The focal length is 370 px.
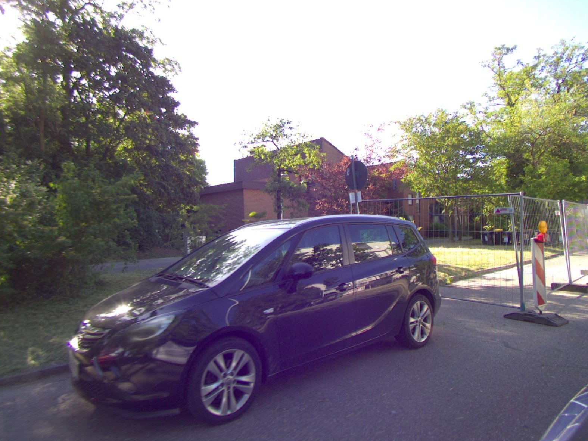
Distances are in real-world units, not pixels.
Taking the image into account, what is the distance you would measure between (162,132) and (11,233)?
1302 centimetres

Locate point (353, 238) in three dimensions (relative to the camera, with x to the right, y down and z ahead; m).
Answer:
(0.66, 0.19, 4.17)

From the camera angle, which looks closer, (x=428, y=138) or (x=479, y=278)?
(x=479, y=278)

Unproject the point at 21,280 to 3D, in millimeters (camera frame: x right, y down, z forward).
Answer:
(-5416, 1159, 7250)

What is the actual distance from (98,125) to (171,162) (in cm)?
649

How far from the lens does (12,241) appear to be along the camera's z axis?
640 centimetres

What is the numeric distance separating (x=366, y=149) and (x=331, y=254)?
795 cm

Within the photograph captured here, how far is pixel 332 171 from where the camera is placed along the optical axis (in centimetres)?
1103

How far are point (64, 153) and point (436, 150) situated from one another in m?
22.4

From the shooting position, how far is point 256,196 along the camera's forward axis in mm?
28507

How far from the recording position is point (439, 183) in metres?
28.3

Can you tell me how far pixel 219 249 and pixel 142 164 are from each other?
16.3 m

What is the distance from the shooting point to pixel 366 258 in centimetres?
423

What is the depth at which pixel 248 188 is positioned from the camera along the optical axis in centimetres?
2792

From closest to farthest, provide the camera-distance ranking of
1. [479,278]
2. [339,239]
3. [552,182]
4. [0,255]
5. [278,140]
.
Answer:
1. [339,239]
2. [0,255]
3. [479,278]
4. [278,140]
5. [552,182]

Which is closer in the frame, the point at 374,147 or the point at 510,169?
the point at 374,147

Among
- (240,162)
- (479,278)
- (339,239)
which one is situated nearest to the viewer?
(339,239)

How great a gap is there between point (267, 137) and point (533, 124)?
1850 centimetres

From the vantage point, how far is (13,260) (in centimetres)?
690

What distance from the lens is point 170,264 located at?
14.2 feet

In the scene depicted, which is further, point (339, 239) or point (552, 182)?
point (552, 182)

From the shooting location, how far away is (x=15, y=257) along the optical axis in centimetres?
642

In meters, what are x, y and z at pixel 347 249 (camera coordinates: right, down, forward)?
(0.58, 0.31, 4.08)
